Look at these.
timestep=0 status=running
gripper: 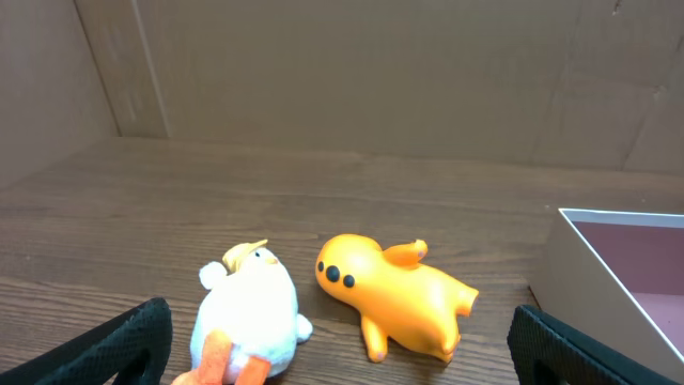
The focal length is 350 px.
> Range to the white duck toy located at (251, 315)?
23.1 cm
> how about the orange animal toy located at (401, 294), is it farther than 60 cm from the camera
No
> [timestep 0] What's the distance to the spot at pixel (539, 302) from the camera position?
32.4 cm
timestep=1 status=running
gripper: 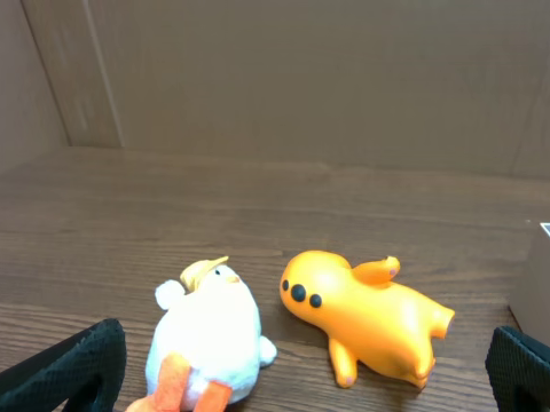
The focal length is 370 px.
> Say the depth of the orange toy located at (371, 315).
25.8 cm
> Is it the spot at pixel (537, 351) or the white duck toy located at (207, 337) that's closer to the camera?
The spot at pixel (537, 351)
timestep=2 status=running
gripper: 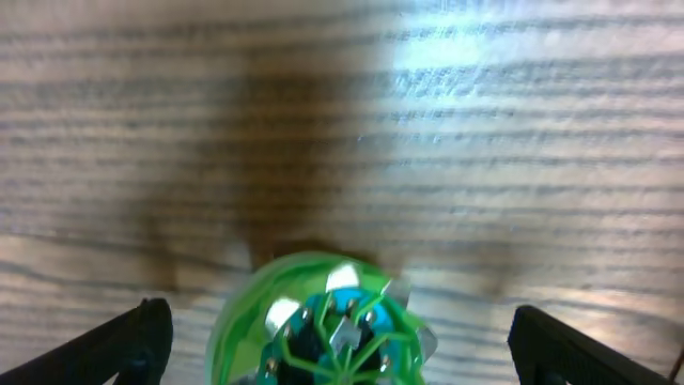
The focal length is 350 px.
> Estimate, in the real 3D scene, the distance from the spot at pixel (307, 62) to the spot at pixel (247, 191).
3.8 cm
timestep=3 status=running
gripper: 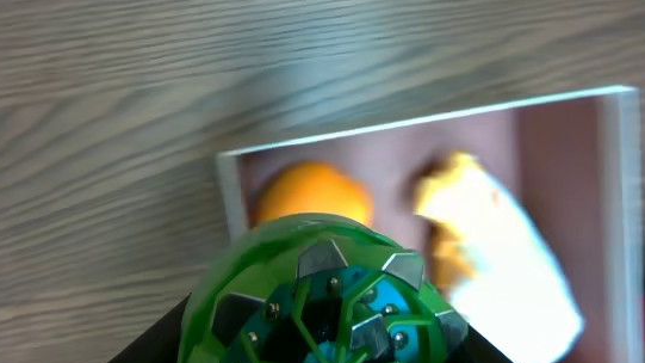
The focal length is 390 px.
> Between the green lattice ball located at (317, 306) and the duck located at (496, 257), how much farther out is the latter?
15.4 cm
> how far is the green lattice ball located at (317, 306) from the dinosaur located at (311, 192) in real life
13.8 cm
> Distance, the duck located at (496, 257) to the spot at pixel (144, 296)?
22.6 cm
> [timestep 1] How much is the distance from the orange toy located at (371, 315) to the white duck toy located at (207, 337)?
11.2 cm
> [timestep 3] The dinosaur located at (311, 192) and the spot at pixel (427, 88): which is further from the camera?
The spot at pixel (427, 88)
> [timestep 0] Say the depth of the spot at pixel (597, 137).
55.6 cm
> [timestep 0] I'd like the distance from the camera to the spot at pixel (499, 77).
53.1 cm
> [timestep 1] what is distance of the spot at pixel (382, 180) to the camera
56.0 cm
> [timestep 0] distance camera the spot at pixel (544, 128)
56.0 cm
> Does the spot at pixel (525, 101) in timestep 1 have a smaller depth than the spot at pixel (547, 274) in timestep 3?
No
